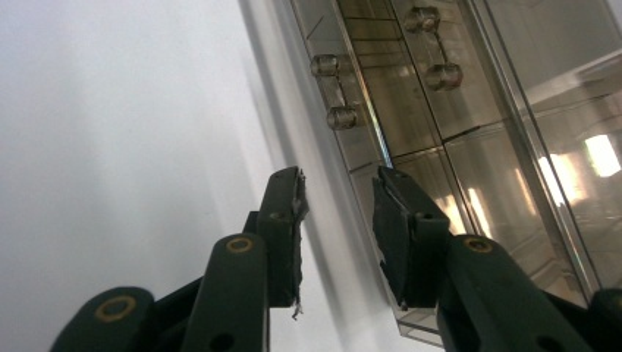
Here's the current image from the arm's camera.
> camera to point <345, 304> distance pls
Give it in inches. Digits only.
7.1
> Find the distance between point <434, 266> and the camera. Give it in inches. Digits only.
3.0
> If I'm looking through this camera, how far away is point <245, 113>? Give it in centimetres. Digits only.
18.2
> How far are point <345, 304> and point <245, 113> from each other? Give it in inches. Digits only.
4.8
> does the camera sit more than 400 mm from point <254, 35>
No.
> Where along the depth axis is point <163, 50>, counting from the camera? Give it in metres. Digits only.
0.171
